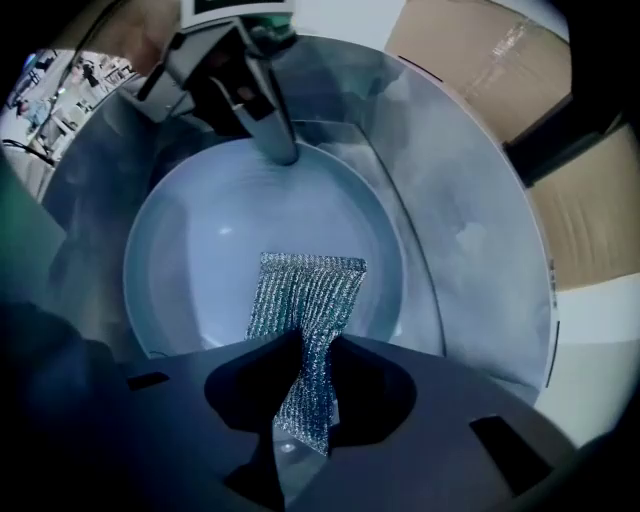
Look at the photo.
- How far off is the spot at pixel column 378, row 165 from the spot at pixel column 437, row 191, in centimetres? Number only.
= 10.4
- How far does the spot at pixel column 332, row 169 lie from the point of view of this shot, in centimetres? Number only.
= 14.5
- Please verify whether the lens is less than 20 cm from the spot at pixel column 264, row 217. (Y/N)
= Y
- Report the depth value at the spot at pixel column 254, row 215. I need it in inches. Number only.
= 5.6
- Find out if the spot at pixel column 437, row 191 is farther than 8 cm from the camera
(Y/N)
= Y
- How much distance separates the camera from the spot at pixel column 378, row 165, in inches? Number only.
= 7.9
